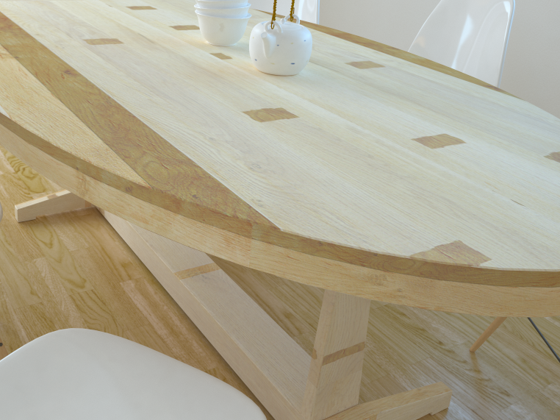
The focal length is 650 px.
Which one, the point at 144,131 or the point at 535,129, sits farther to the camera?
the point at 535,129

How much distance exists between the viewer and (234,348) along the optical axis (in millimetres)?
1625

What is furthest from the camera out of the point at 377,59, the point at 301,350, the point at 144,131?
the point at 377,59

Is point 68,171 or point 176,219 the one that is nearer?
point 176,219

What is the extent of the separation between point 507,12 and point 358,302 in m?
1.18

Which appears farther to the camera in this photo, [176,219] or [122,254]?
[122,254]

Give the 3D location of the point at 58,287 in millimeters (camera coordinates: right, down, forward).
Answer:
(-645, 226, 1897)

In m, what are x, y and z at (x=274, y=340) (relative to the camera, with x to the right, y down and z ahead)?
(-0.01, 0.32, 1.64)

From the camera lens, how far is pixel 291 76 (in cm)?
148

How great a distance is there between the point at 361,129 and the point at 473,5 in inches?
46.4

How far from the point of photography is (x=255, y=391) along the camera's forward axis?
157cm

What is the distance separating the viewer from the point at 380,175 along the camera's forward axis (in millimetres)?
996

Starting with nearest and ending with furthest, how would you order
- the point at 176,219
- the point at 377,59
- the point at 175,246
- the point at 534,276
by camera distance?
the point at 534,276 → the point at 176,219 → the point at 377,59 → the point at 175,246

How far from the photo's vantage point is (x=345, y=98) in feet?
4.44

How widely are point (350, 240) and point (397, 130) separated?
458mm

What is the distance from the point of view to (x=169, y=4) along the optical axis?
222 centimetres

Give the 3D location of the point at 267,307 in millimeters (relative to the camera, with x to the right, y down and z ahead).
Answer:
(-36, 280, 1925)

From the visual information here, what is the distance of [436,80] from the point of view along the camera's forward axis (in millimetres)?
1574

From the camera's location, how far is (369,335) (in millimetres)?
1860

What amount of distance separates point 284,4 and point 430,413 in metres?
1.74

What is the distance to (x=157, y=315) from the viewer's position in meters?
1.83

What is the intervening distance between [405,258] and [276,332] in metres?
0.93

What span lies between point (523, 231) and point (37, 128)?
0.74 metres
